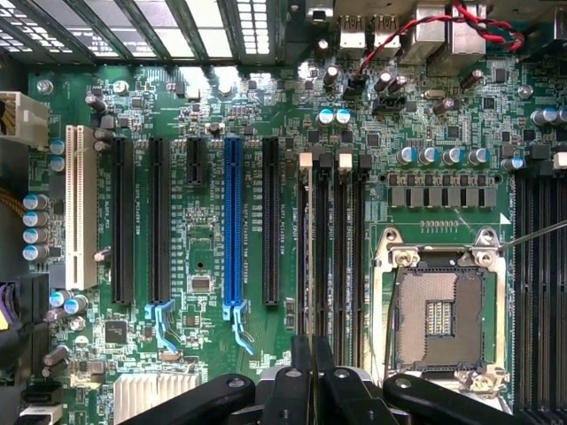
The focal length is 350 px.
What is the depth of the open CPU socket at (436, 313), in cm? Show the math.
Physical span ≈ 7.8 cm
Edges: (371, 313), (505, 313)
Apparent span = 505 - 371 = 134 px
Depth = focal length * physical span / apparent span = 350 * 7.8 / 134 = 20.4 cm
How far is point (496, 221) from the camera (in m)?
0.198
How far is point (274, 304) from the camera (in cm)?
19.0
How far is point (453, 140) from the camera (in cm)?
19.8
